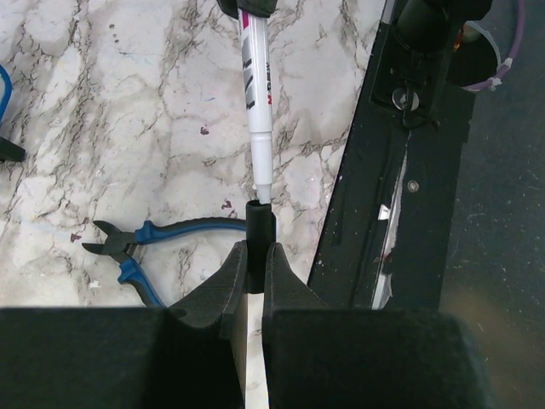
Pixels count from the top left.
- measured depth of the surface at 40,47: 334 millimeters
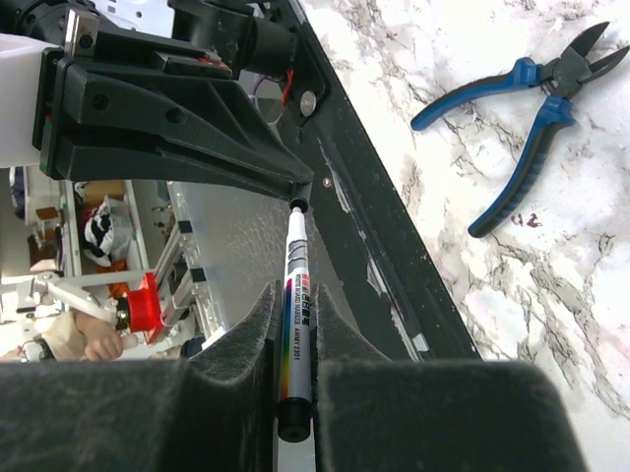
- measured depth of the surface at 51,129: 171 millimeters
